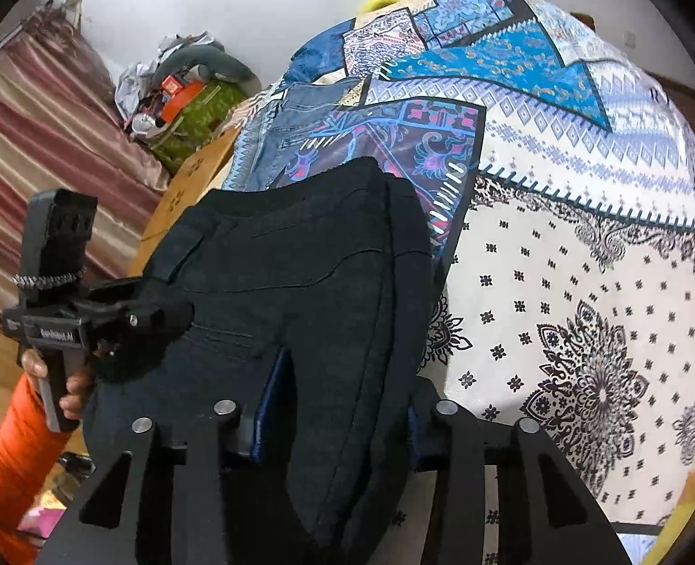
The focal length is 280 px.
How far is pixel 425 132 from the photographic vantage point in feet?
0.666

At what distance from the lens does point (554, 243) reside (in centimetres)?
14.5

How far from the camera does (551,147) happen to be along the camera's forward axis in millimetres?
173

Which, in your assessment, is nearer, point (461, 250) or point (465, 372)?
point (465, 372)

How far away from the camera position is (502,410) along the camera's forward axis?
3.80 inches

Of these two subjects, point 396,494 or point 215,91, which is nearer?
point 396,494

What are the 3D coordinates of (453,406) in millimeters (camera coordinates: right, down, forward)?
(33, 37, 76)

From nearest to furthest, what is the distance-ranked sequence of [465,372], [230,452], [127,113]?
[230,452] → [465,372] → [127,113]

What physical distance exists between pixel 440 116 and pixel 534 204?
0.107 metres

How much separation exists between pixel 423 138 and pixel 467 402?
194 mm

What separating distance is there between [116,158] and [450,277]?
6.503ft

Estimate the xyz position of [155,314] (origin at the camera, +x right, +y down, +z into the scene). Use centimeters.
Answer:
(-11.2, 1.8, 13.8)

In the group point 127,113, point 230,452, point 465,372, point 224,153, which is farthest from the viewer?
point 127,113

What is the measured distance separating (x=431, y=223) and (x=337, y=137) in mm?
134

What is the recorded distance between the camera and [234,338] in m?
0.140

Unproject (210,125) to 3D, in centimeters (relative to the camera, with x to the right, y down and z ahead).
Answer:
(-59.6, -70.5, 101.0)

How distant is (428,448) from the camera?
6.4cm

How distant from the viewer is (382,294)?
10.8cm

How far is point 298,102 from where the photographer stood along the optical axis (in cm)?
44.8

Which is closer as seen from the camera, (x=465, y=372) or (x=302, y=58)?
(x=465, y=372)

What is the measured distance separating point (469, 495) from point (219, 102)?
1751 millimetres

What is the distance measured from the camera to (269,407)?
79mm

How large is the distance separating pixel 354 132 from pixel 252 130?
15.46 inches
